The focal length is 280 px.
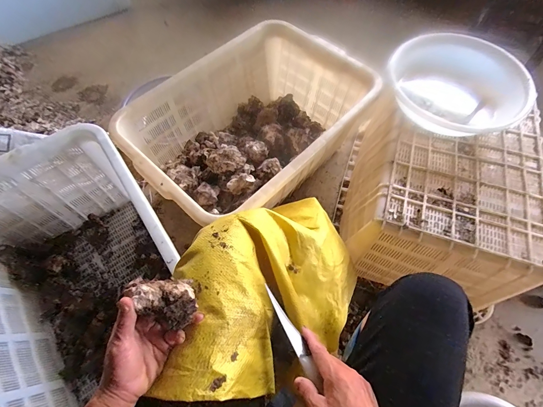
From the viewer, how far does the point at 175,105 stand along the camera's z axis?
80.5 centimetres

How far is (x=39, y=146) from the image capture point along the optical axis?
2.145 feet

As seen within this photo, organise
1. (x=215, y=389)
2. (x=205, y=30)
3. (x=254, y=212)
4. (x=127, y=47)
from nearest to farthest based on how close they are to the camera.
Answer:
(x=215, y=389) → (x=254, y=212) → (x=127, y=47) → (x=205, y=30)

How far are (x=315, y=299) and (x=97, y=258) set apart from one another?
0.651 metres

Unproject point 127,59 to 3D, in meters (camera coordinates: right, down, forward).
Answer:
(-0.623, -0.626, 1.214)

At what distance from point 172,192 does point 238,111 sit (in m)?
0.492

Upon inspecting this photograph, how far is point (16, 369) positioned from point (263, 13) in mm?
1686

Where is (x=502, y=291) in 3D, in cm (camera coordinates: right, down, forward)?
(49.9, 19.1, 60.5)

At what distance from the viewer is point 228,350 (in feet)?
1.194

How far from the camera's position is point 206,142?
867 mm

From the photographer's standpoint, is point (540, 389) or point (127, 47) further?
point (127, 47)

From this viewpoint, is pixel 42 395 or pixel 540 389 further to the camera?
pixel 540 389

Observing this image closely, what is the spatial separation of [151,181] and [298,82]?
0.630 m

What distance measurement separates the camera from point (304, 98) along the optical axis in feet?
3.267

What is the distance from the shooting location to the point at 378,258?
66.1 centimetres

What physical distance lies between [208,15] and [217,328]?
5.120 ft

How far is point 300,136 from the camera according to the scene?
2.924 feet

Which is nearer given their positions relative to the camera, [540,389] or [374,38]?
[540,389]

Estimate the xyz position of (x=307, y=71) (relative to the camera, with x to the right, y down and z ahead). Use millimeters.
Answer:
(120, -434, 921)

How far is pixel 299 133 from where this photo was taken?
35.36 inches

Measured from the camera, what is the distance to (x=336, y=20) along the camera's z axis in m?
1.472

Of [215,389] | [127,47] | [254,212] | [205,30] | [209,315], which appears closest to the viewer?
[215,389]

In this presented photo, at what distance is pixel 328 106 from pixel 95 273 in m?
0.881
